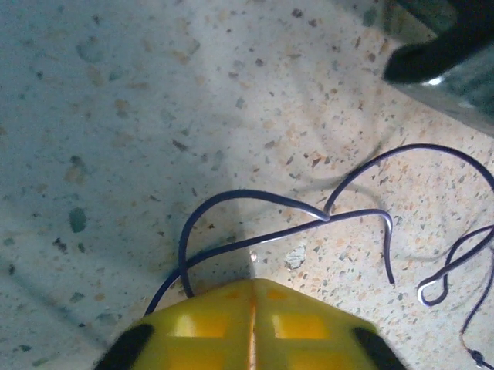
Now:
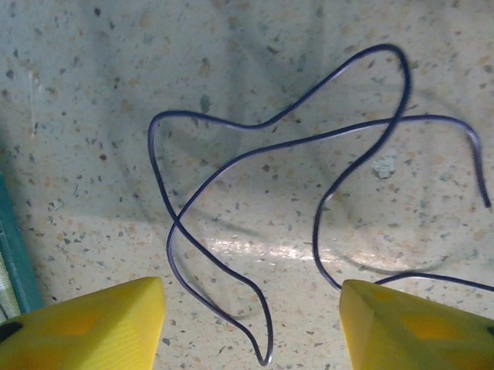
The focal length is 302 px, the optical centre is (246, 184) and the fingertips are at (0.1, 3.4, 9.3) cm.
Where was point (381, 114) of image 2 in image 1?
[297, 209]
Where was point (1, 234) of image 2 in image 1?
out of view
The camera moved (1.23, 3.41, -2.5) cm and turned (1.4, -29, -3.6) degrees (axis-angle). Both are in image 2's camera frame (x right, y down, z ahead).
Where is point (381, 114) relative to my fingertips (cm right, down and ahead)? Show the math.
Match in image 1: (297, 209)
Lens distortion: small
With the camera's turn undone = (297, 209) rotated by (-1.4, 29, 3.6) degrees = (485, 234)
Disparity in y = 234 - 114 = 120 px
Pixels from centre = 234 - 184 = 50 px
Depth = (focal length * move down - pixels from centre * move ahead) / disparity = (302 * 3.41 - 50 * (-2.5)) / 120 = (1029.82 - (-125)) / 120 = 1154.82 / 120 = 9.6 cm
Right of the camera = (x - centre x) * depth / focal length = (381 - 246) * 9.6 / 302 = 4.3 cm
Down from the camera = (y - centre y) * depth / focal length = (114 - 184) * 9.6 / 302 = -2.2 cm
From the fingertips = (right, down, depth) - fingertips = (4.3, -2.2, 9.6) - (0.1, 3.4, 9.3) = (4.2, -5.6, 0.3) cm
Is that point where the fingertips would close? no
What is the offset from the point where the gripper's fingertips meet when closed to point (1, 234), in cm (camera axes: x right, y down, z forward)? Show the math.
Match in image 1: out of view, so can't triangulate
Depth: about 10.2 cm
Right of the camera = (x - centre x) * depth / focal length = (1 - 246) * 10.2 / 302 = -8.3 cm
Down from the camera = (y - centre y) * depth / focal length = (234 - 184) * 10.2 / 302 = 1.7 cm
From the fingertips = (right, down, depth) - fingertips = (-8.3, 1.7, 10.2) - (0.1, 3.4, 9.3) = (-8.4, -1.7, 0.9) cm
Is that point where the fingertips would close? no
